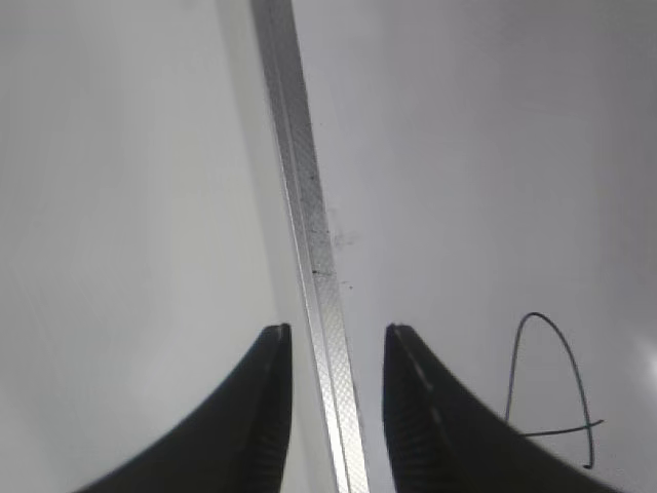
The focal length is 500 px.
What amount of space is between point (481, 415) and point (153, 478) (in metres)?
0.049

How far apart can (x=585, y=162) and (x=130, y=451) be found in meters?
0.295

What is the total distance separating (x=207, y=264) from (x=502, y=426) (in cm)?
20.8

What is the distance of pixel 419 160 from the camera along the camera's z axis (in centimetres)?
25.8

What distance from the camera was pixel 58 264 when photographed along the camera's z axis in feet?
0.844

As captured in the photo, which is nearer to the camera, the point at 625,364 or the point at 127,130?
the point at 127,130

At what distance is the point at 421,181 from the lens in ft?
0.858

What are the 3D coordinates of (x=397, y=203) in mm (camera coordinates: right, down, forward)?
(36, -14, 264)

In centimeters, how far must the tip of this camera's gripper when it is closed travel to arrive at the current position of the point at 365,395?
18.5

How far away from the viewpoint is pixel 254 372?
0.093 meters

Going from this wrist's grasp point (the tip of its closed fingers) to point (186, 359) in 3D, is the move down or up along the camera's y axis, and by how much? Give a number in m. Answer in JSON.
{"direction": "down", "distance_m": 0.040}

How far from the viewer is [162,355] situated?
27.6 cm

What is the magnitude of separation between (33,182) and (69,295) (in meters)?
0.060

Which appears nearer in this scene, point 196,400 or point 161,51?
point 161,51

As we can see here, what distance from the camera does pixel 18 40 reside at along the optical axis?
22.7cm

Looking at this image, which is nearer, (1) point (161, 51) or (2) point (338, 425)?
(1) point (161, 51)

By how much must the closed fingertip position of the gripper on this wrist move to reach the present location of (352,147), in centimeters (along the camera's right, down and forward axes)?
(1.0, -7.3, 13.3)

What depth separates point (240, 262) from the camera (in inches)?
10.46

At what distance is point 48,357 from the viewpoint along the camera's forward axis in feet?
0.886

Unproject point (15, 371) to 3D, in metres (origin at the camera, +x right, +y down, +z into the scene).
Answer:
(-0.166, 0.075, 0.270)

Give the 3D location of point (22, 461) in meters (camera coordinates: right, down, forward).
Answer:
(-0.172, 0.130, 0.284)

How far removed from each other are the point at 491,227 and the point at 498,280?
32 mm

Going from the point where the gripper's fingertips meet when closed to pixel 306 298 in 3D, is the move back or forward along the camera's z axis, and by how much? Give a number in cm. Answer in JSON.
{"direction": "forward", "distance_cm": 15.2}

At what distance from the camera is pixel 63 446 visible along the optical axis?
11.19 inches
